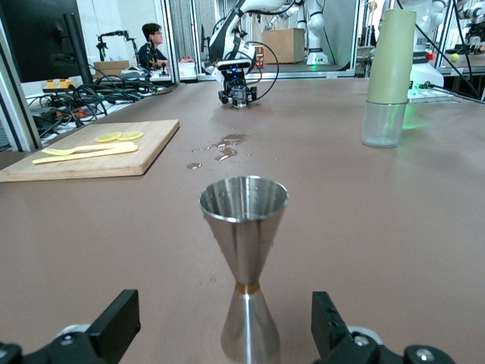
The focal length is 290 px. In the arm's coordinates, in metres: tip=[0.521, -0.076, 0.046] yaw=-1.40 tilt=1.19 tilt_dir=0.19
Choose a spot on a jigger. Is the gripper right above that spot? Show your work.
Jigger: at (244, 273)
Going straight down, the gripper lands at: (226, 295)
Offset right in the picture ≈ 0.010 m
Offset up in the picture ≈ 0.006 m
Picture right, in the arm's axes = (cos(yaw), sin(yaw)) = (cos(-1.40), sin(-1.40)) = (0.170, -0.985)
Picture up, in the arm's axes = (-sin(yaw), cos(yaw)) = (0.985, 0.170)
Move = offset right × picture right + offset up × picture up = 0.010 × (0.170, -0.985) + 0.006 × (0.985, 0.170) = (0.008, -0.009) m
Goal = tip + move = (0.521, -0.076) + (0.008, -0.009) = (0.529, -0.085) m
Distance to move = √(0.008² + (-0.009)²) = 0.012 m
Lined up (within 0.02 m)? 0.012 < 0.02, so yes
